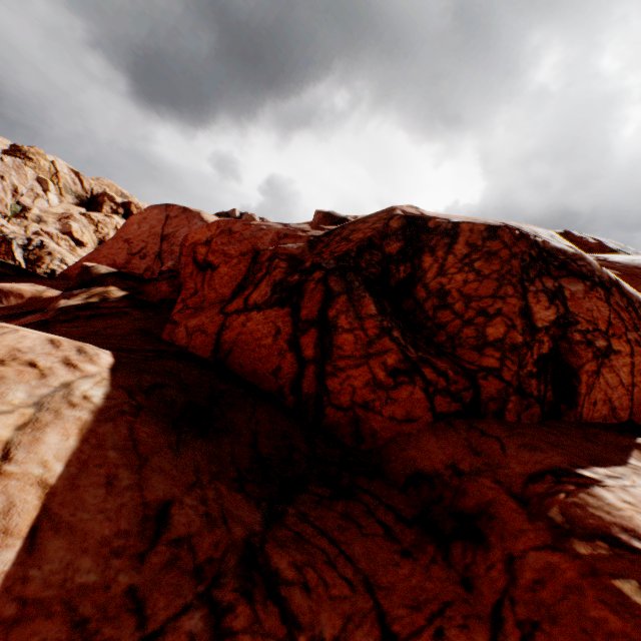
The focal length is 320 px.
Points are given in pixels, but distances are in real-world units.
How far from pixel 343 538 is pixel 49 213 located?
58319 millimetres

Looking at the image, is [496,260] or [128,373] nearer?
[128,373]

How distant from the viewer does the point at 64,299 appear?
13953mm

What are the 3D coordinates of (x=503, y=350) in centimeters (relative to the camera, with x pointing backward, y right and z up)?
(-839, 479, -77)

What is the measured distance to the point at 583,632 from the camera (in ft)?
14.1

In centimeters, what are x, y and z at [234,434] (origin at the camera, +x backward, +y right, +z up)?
(-691, -185, -245)

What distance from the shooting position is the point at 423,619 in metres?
5.09

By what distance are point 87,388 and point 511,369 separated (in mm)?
9327

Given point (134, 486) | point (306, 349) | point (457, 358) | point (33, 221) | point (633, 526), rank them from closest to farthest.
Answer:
point (134, 486)
point (633, 526)
point (457, 358)
point (306, 349)
point (33, 221)

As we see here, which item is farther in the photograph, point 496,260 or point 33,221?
point 33,221

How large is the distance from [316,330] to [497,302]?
510cm

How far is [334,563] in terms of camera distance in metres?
5.31

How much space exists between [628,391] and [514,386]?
4.07 meters

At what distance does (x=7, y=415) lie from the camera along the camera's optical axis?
458 centimetres

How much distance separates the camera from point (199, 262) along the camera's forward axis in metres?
13.8

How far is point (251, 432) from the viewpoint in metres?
7.38

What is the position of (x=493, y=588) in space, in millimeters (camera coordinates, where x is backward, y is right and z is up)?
(-5422, 2923, -4532)

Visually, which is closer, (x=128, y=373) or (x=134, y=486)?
(x=134, y=486)

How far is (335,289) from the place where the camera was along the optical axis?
365 inches

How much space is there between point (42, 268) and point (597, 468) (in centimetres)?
3994

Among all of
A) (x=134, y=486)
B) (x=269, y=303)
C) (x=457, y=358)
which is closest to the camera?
(x=134, y=486)

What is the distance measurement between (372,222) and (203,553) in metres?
10.2

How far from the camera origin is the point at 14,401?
15.6 ft
